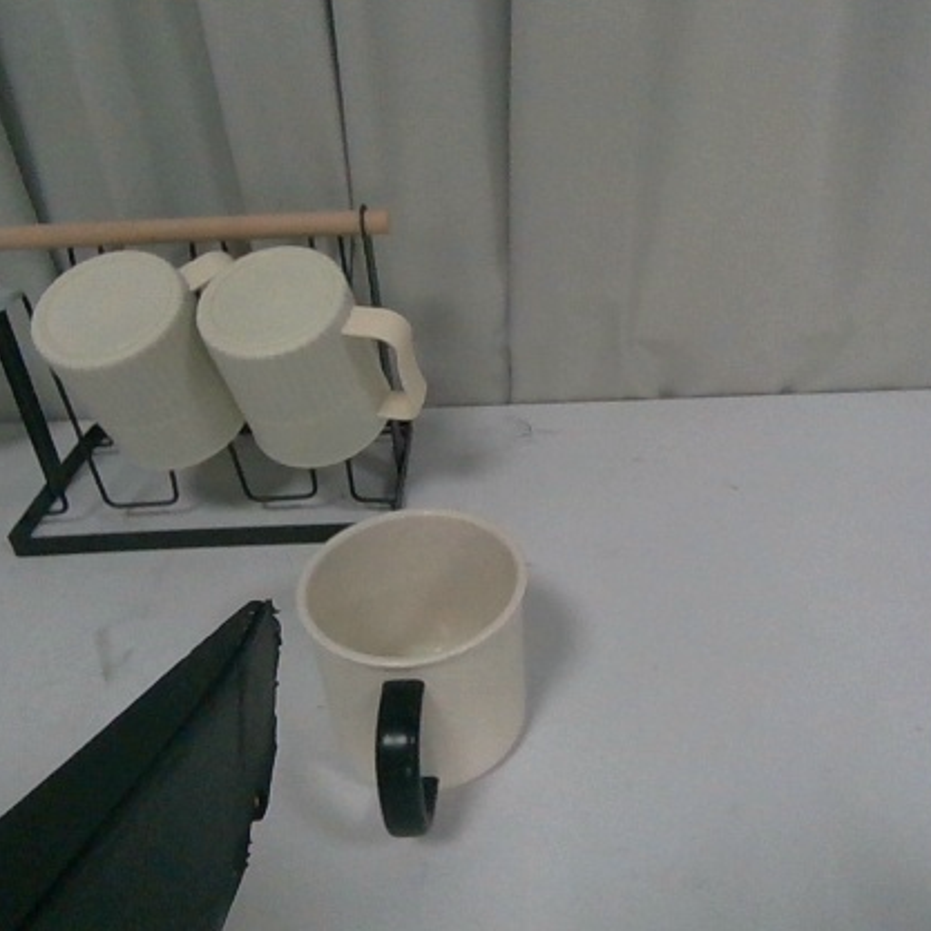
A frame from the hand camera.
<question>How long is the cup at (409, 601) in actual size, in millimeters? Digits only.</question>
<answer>119</answer>
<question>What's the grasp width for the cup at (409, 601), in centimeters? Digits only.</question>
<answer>7.9</answer>
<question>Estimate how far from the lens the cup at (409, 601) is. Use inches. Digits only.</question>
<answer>17.0</answer>
